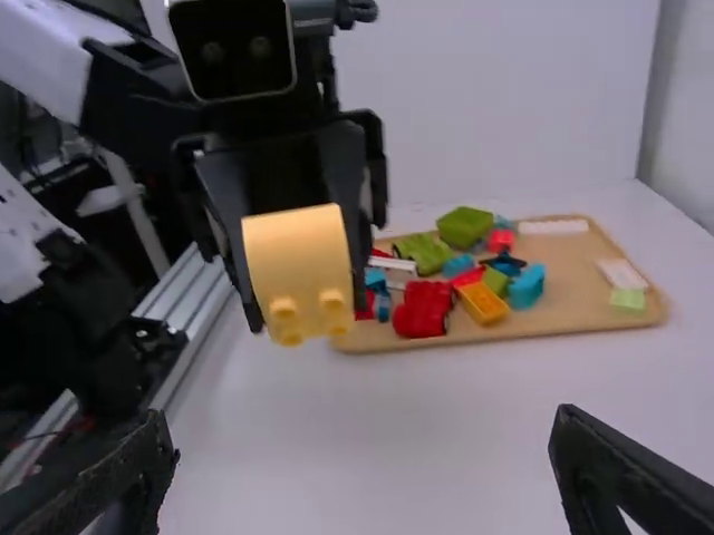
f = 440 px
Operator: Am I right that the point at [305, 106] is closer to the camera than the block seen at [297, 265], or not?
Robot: No
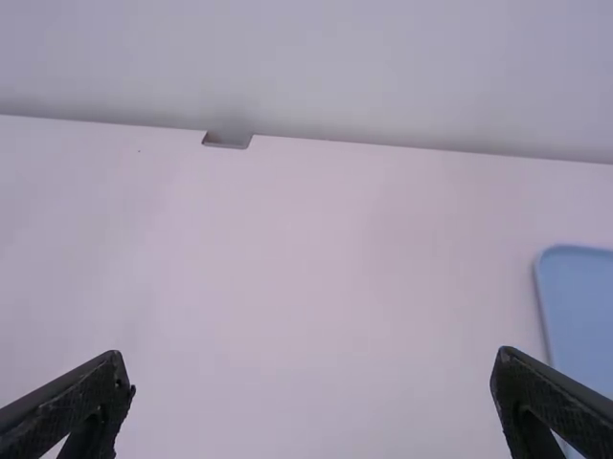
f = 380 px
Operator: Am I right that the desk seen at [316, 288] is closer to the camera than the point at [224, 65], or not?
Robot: Yes
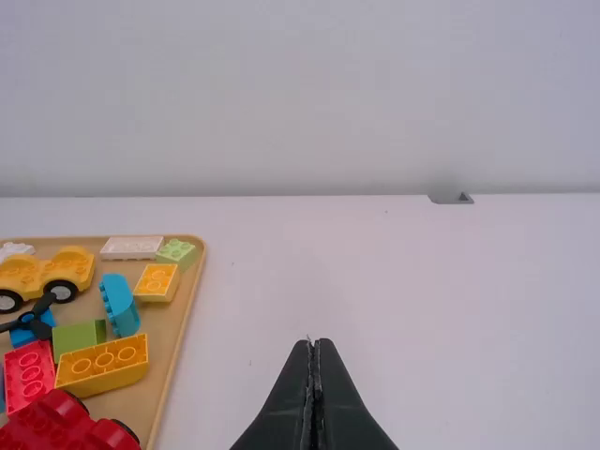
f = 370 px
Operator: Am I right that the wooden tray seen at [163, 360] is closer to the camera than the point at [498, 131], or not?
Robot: Yes
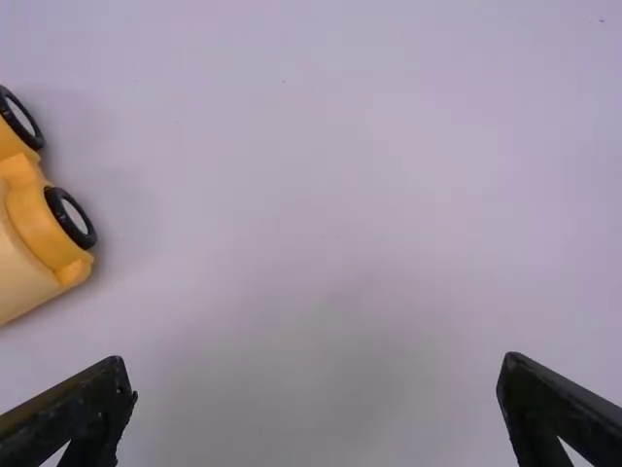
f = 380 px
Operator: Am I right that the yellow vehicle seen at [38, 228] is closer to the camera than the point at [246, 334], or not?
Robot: Yes
